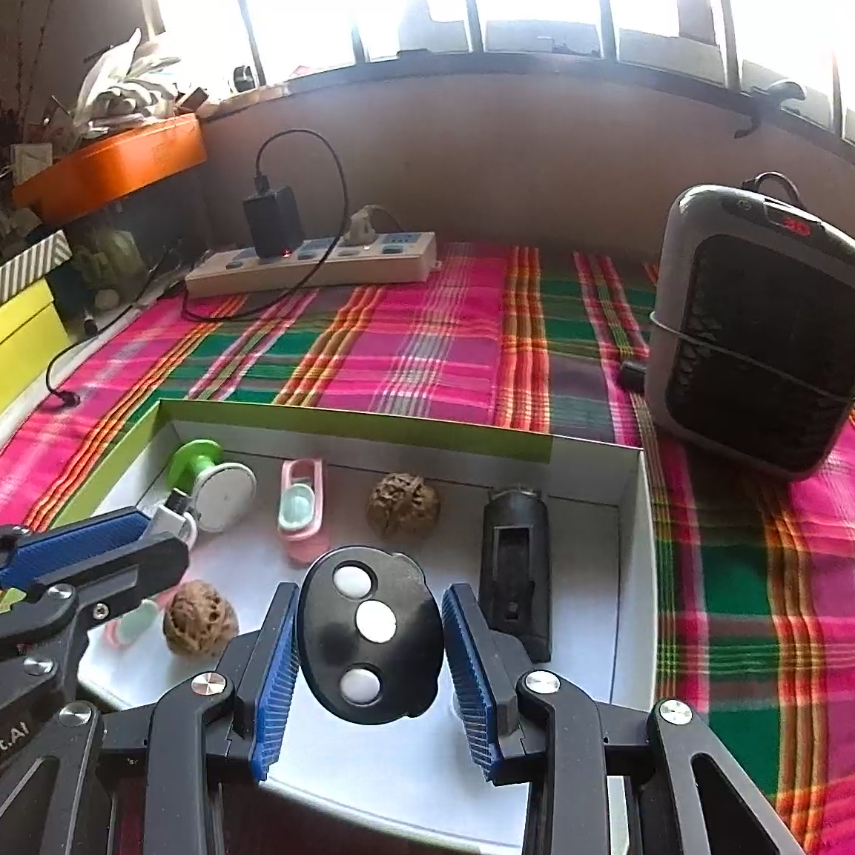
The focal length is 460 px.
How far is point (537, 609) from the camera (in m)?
0.136
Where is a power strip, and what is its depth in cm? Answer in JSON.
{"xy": [368, 269], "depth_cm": 36.9}
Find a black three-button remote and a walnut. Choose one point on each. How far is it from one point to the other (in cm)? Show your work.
Black three-button remote: pixel (368, 644), depth ≈ 10.5 cm
Walnut: pixel (403, 503), depth ≈ 17.2 cm
Difference in the image plane ≈ 3.4 cm
Depth difference = 17.2 - 10.5 = 6.7 cm
Distance = √(difference in the image plane² + depth difference²) = √(3.4² + 6.7²) = 7.5 cm
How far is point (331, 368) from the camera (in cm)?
28.6
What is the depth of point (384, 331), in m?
0.311
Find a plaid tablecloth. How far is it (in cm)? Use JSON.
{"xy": [446, 340], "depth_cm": 29.3}
